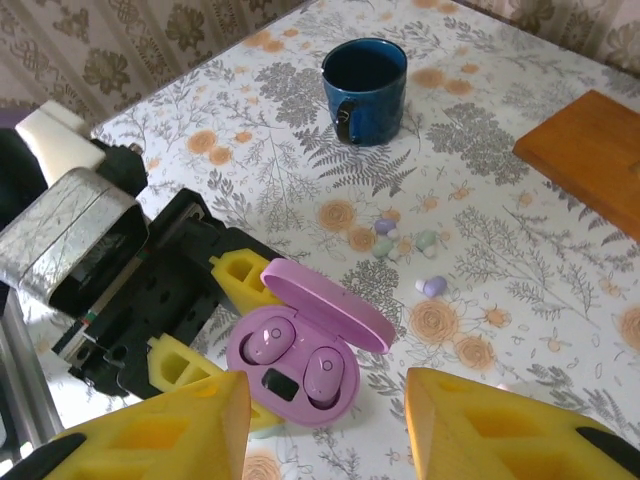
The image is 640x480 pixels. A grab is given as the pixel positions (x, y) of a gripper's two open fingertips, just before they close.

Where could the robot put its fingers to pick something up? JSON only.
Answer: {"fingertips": [[358, 259], [405, 218]]}

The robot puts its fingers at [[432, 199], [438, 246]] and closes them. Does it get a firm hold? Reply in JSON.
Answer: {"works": false, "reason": "slips"}

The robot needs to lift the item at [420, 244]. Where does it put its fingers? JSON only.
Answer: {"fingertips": [[405, 245], [445, 244]]}

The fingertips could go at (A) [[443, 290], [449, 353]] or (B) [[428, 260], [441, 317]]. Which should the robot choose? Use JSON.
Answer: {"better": "B", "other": "finger_hits_object"}

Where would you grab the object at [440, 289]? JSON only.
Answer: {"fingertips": [[429, 310], [432, 267]]}

